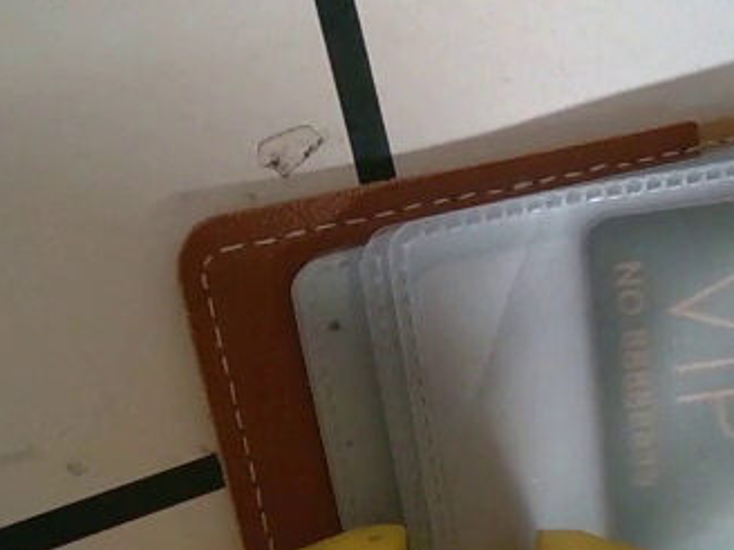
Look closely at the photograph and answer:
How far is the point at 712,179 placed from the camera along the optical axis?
0.086 metres

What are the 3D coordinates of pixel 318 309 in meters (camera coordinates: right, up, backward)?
(-0.004, -0.003, -0.087)

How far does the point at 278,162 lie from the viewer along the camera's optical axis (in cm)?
8.9

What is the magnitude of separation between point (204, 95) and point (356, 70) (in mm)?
15

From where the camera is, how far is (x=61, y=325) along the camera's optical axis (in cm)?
8.8

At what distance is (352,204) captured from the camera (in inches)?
3.53

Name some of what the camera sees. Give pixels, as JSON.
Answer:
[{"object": "clear sleeves", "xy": [462, 311]}]

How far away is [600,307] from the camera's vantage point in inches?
3.43

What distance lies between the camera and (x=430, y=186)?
0.091 m

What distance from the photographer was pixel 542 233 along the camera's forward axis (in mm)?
85

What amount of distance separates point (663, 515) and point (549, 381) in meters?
0.020

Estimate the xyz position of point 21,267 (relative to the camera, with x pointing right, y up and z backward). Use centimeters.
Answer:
(-3.2, 0.1, -8.6)

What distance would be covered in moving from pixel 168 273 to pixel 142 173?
0.010 metres

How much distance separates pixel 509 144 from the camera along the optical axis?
9.5 centimetres
